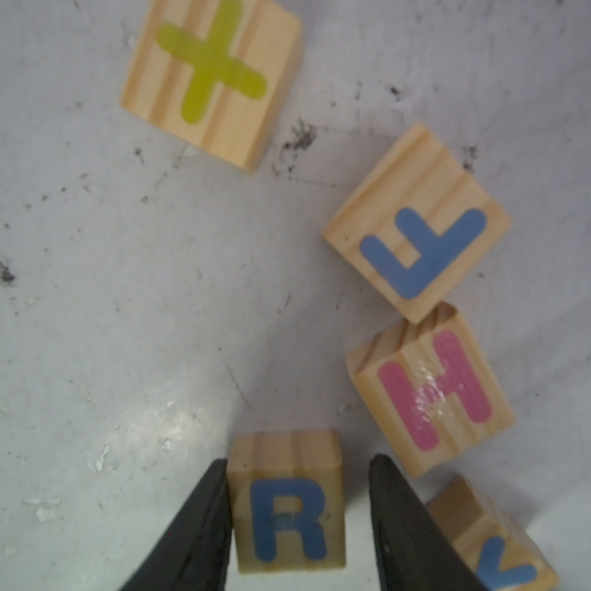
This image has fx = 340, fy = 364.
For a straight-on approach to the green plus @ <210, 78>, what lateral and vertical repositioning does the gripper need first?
1.9 cm to the left / 9.2 cm up
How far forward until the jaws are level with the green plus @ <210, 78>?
1.6 cm
